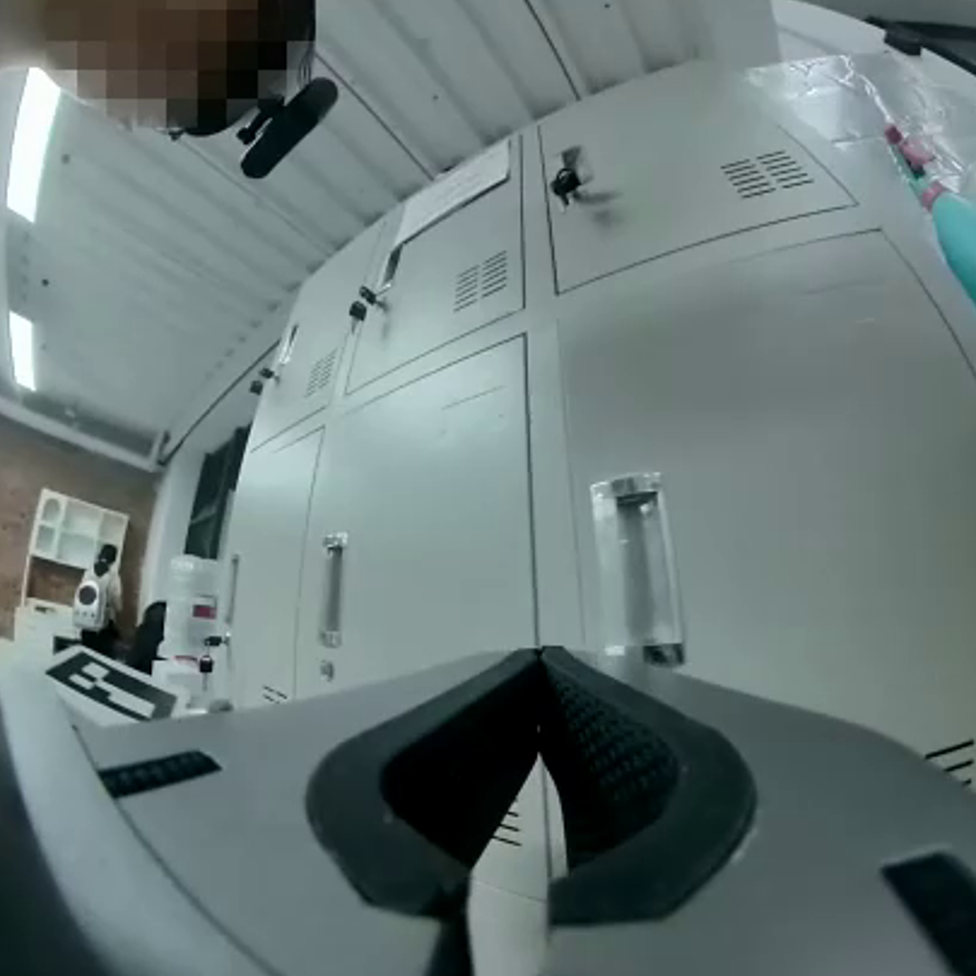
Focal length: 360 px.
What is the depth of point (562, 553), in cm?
22.2
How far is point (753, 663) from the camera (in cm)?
15.5
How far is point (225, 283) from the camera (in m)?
1.64
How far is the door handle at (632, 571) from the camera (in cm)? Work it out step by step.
True size: about 4.2 cm
Opposite edges: (599, 575), (673, 567)
Size in pixels = sqrt((673 - 599)^2 + (575 - 567)^2) = 74 px
Depth = focal length * true size / size in pixels = 360 * 4.2 / 74 = 20.4 cm
